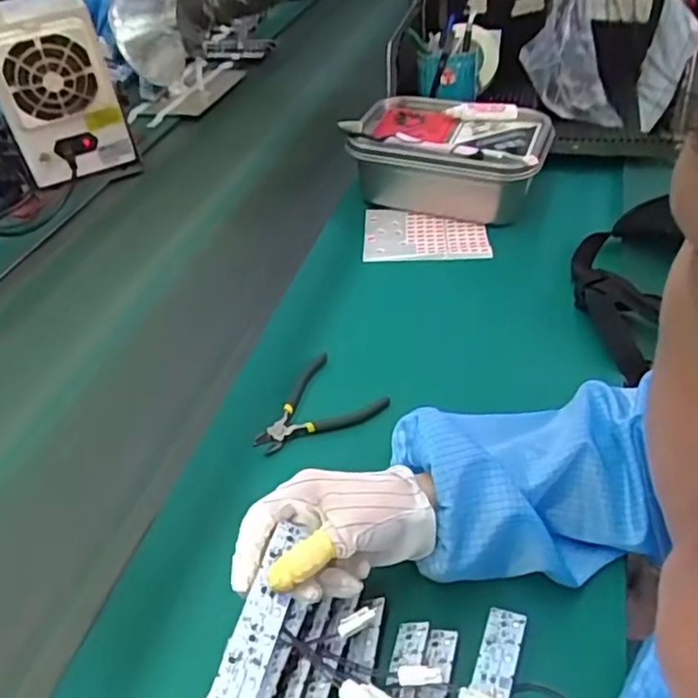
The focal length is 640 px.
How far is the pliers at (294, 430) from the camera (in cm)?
59.3
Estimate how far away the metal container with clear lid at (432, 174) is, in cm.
83.3
